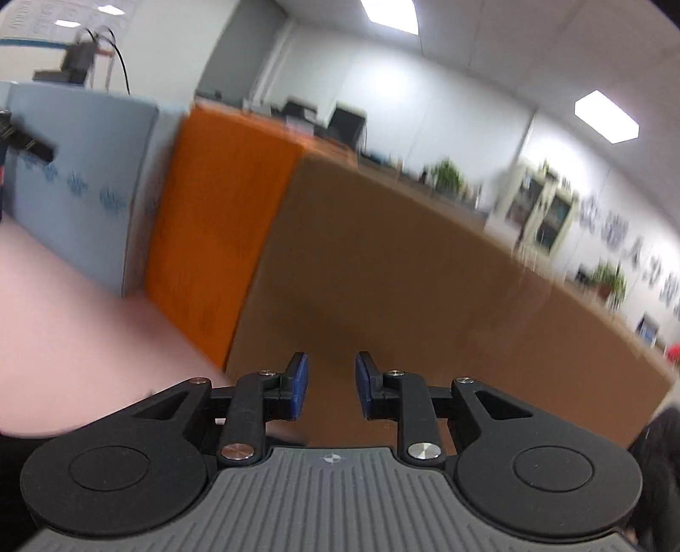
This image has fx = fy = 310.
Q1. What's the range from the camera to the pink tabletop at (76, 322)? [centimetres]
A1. The depth is 24.3 cm.

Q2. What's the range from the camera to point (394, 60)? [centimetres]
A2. The depth is 325.2 cm.

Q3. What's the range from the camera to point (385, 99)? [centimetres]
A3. The depth is 345.7 cm.

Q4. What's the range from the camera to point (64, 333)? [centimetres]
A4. The depth is 22.4 cm.

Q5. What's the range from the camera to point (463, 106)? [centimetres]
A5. The depth is 321.3 cm.

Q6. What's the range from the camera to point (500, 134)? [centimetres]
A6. The depth is 317.7 cm.

